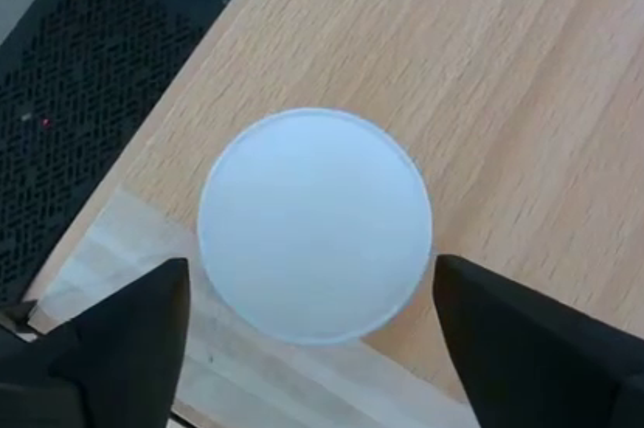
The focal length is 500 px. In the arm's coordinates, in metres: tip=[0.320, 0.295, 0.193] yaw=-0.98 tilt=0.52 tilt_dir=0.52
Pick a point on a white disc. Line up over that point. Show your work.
White disc: at (314, 205)
Going straight down, the gripper lands at: (312, 280)
Gap right in the picture ~ -0.002 m
Gap up in the picture ~ 0.013 m
Picture right, in the arm's axes = (cos(yaw), sin(yaw)) = (cos(-0.98), sin(-0.98)) = (0.557, -0.830)
Picture up, in the arm's axes = (-sin(yaw), cos(yaw)) = (0.830, 0.557)
Move = gap right * picture right + gap up * picture up = -0.002 * (0.557, -0.830) + 0.013 * (0.830, 0.557) = (0.010, 0.009) m
New position = tip + move = (0.320, 0.295) + (0.010, 0.009) = (0.330, 0.304) m
Distance to move = sqrt(0.010**2 + 0.009**2) = 0.013 m
Already lined up (within 0.02 m)? 0.013 < 0.02, so yes
